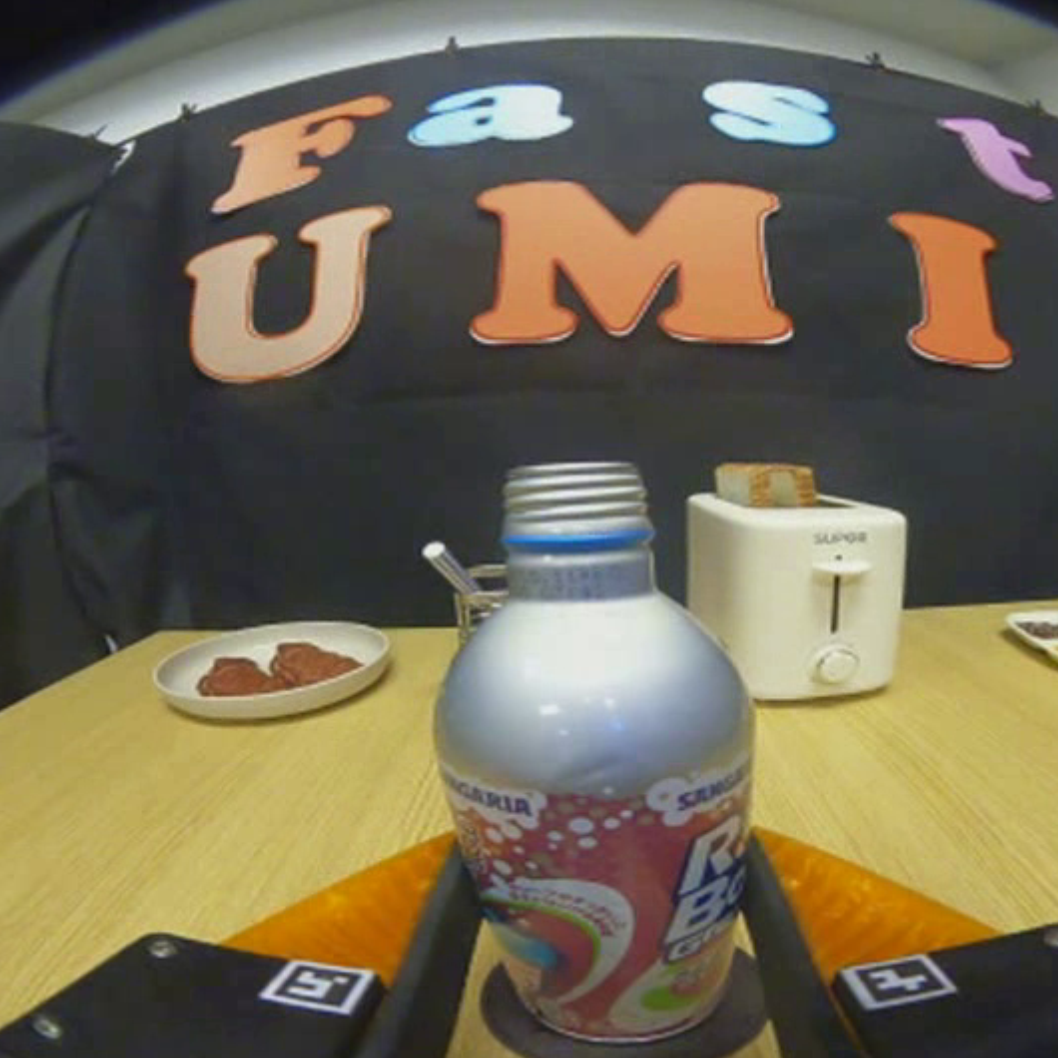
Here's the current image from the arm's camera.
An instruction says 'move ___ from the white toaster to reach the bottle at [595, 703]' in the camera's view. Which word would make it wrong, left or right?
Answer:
Right.
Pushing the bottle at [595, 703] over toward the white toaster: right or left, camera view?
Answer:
Right.
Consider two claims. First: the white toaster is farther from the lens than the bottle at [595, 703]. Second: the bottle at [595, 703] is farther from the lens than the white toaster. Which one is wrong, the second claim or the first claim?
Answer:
The second claim.
